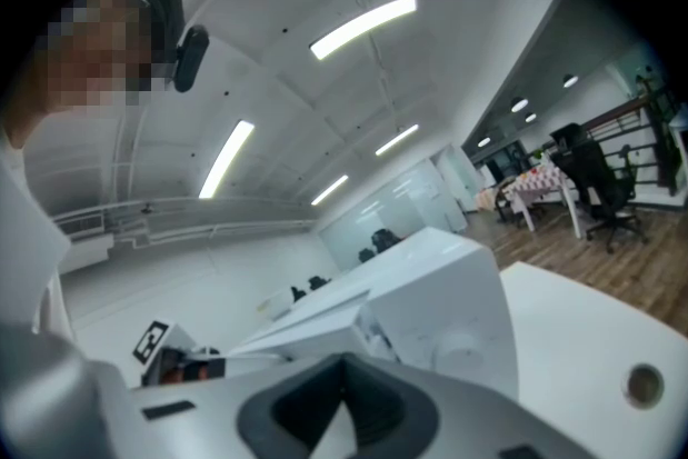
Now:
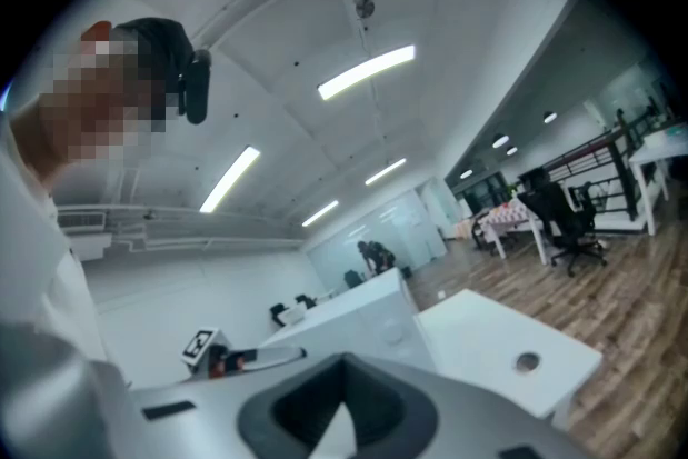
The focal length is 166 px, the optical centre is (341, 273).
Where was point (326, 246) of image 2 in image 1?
[338, 225]
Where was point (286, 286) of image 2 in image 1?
[298, 269]
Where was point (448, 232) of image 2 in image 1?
[468, 205]
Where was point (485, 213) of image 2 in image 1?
[510, 181]
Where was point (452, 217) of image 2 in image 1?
[472, 188]
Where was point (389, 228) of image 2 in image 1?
[405, 202]
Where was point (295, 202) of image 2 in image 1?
[302, 181]
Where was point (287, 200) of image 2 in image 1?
[293, 179]
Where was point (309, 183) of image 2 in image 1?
[315, 160]
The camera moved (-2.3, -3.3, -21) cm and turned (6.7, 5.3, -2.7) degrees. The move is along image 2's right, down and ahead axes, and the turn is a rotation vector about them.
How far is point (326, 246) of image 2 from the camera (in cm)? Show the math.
In image 1: (338, 225)
Lens distortion: small
Corrected for the turn = (338, 225) rotated by (-6.7, -5.3, 2.7) degrees = (325, 245)
Shift in x = 325 - 326 = -1 px, too small to triangulate
Estimated depth ≈ 568.4 cm
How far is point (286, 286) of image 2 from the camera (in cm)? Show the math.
In image 1: (298, 269)
Lens distortion: small
Corrected for the turn = (298, 269) rotated by (-6.7, -5.3, 2.7) degrees = (281, 286)
Shift in x = 281 - 286 = -5 px, too small to triangulate
Estimated depth ≈ 465.9 cm
